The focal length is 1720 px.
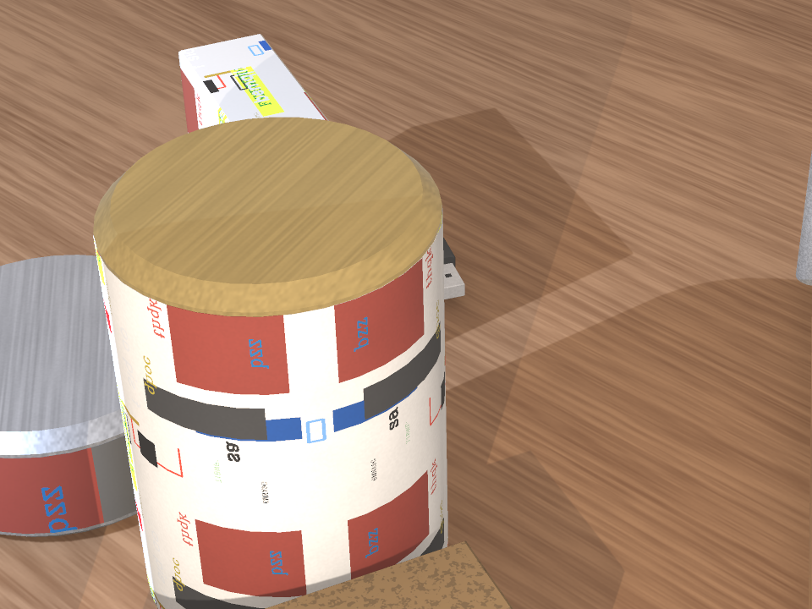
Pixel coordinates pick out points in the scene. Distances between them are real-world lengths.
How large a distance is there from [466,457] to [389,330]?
0.117 metres

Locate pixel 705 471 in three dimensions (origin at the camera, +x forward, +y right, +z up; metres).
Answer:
(0.453, 0.079, -0.044)

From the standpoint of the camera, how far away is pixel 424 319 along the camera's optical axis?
0.361 m

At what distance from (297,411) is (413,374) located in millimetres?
28

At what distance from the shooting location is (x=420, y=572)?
0.376 m

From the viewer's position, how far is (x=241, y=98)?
0.478 meters

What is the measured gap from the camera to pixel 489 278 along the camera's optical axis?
52.8 centimetres

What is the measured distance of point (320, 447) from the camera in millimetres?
358

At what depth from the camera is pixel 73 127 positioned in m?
0.610

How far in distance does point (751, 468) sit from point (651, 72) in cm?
22.0

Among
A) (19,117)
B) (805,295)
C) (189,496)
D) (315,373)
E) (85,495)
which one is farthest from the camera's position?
(19,117)

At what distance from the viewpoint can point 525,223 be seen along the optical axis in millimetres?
552

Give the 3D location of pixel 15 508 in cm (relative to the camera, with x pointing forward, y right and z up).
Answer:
(42.9, -9.7, -5.1)

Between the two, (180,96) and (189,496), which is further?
(180,96)

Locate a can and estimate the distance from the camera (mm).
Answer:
(277,358), 342 mm

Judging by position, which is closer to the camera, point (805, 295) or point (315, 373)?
point (315, 373)

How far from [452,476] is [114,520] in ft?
0.291

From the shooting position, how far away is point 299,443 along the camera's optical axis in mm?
356
